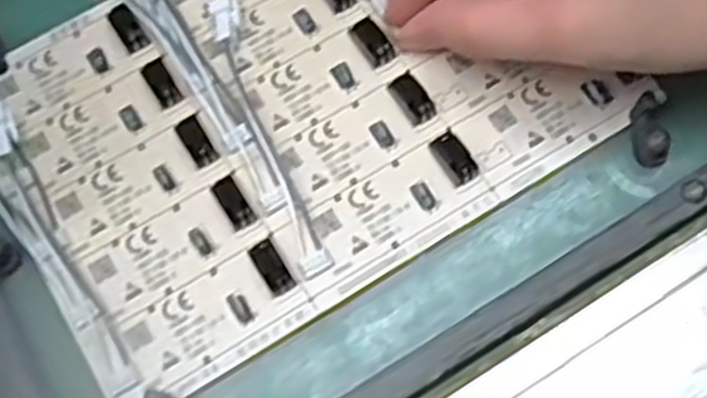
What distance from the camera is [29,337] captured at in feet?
0.892

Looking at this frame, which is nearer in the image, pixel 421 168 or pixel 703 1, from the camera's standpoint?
pixel 703 1

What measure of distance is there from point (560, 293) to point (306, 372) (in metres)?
0.078

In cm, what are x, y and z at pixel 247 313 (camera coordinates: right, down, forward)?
(-3.2, 3.4, 27.5)

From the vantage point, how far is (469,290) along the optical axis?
0.904ft

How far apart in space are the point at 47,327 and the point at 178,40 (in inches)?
3.89

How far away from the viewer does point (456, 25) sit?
10.82 inches

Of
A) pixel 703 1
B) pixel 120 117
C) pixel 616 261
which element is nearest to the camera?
pixel 703 1

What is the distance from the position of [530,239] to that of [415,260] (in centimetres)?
3.6

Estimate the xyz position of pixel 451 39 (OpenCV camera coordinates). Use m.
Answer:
(0.030, -0.049, 0.279)

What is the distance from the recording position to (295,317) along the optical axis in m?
0.274

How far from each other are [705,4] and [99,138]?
186mm

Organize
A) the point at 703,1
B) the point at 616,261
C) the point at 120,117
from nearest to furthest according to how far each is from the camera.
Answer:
the point at 703,1, the point at 616,261, the point at 120,117

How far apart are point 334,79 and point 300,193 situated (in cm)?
4.1

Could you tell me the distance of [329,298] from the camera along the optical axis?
27.5 centimetres

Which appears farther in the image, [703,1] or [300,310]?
[300,310]

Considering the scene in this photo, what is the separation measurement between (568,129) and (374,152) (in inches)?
2.45

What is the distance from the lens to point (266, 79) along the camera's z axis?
299mm

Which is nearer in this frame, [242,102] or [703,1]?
[703,1]

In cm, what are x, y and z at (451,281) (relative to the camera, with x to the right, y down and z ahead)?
(3.0, 2.5, 27.6)

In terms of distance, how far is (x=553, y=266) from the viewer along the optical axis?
0.882ft

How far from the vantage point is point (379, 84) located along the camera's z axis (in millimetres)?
296

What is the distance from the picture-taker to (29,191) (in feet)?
0.943
